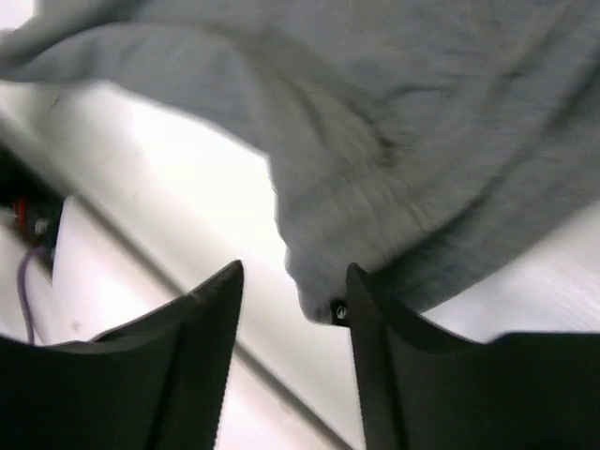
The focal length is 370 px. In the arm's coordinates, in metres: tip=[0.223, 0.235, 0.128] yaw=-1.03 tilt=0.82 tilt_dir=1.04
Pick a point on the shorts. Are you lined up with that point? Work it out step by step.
Shorts: at (422, 141)
Where the gripper would land if lowered straight down: (358, 234)
Gap right in the image ≈ 0.027 m
Gap up in the image ≈ 0.054 m
Image right, in the arm's axes = (cos(yaw), sin(yaw)) = (cos(-1.03), sin(-1.03)) = (0.515, -0.857)
Image up, in the arm's axes = (-sin(yaw), cos(yaw)) = (0.857, 0.515)
Move = gap right · image right + gap up · image up = 0.027 · (0.515, -0.857) + 0.054 · (0.857, 0.515) = (0.060, 0.005) m
New position = tip + move = (0.223, 0.235) + (0.060, 0.005) = (0.283, 0.240) m
Length of the move = √(0.060² + 0.005²) = 0.060 m
Lined up (within 0.02 m)? 0.060 ≥ 0.02, so no
